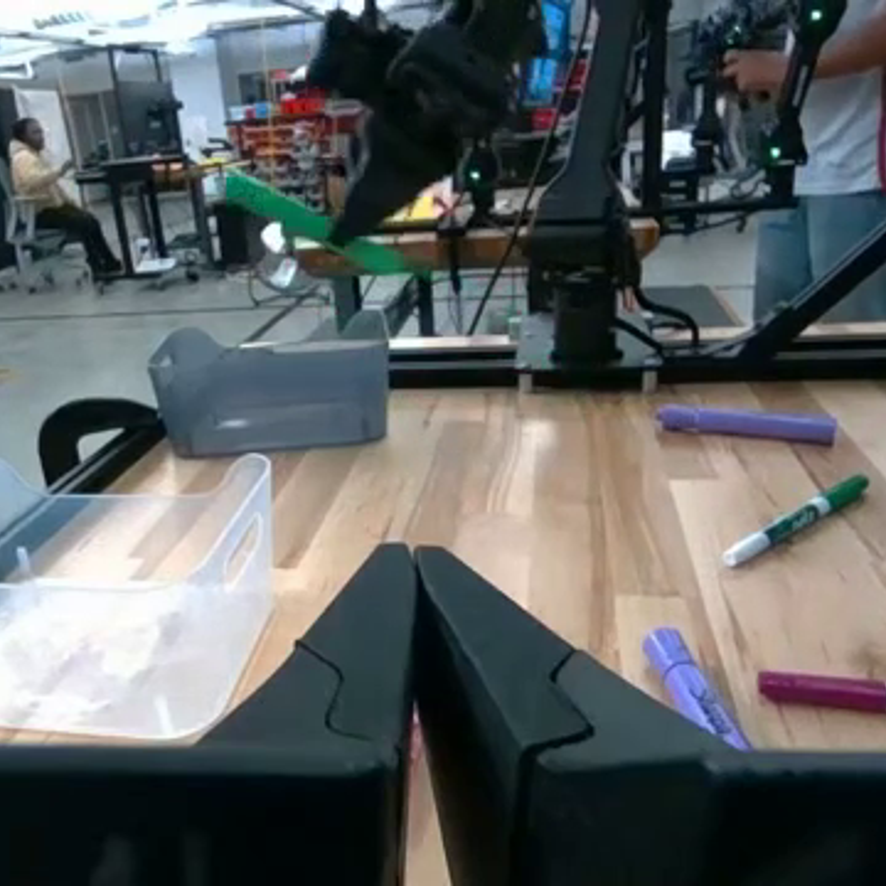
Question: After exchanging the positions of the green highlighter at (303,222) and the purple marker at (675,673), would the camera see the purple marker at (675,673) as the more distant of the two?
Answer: Yes.

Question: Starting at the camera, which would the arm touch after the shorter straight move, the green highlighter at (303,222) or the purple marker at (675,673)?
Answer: The purple marker.

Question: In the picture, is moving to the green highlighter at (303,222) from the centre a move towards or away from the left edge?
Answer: Towards.

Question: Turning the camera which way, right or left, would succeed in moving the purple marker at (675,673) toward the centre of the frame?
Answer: Right.

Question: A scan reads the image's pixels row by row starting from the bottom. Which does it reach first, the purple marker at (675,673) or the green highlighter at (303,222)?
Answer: The purple marker.

